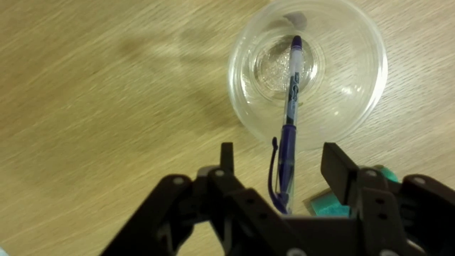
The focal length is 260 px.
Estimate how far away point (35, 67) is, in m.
0.229
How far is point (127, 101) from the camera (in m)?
0.236
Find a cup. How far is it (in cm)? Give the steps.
Location: (350, 68)
Edges: (228, 76), (386, 76)
Span in pixels = 386 - 228 = 158 px
Real span: about 13.8 cm
Distance from the camera = focal length * real span / span in pixels = 260 * 13.8 / 158 = 22.7 cm
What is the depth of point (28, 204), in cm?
26.9
